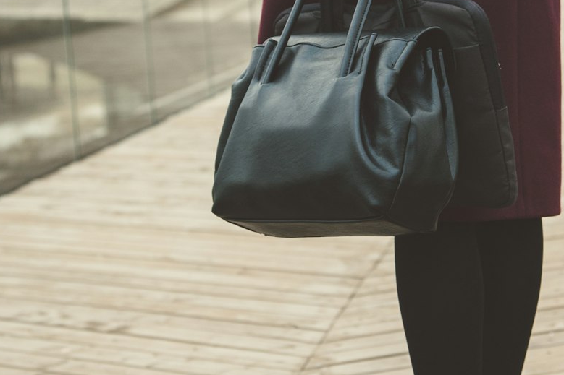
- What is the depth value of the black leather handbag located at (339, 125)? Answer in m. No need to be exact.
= 2.1
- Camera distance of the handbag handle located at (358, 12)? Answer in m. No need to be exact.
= 2.1
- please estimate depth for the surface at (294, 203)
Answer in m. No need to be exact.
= 2.1
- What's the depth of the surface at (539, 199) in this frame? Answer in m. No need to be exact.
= 2.3
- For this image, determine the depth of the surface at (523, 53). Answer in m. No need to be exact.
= 2.3
